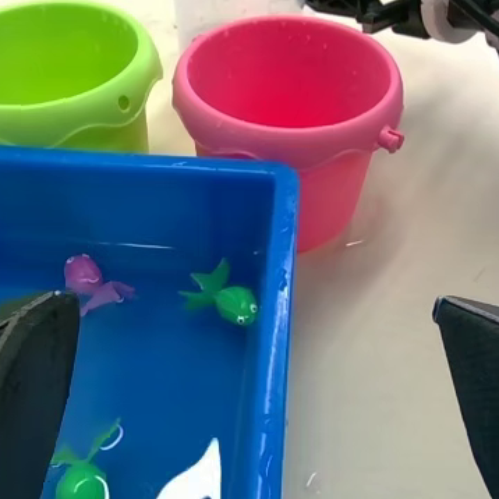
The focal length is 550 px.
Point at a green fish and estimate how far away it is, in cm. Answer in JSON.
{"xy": [236, 303], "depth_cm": 24.6}
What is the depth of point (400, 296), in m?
0.289
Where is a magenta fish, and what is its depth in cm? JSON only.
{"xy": [84, 280], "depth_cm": 26.7}
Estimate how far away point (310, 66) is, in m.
0.305
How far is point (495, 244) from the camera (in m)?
0.313
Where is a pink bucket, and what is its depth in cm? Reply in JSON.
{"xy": [301, 92], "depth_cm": 31.3}
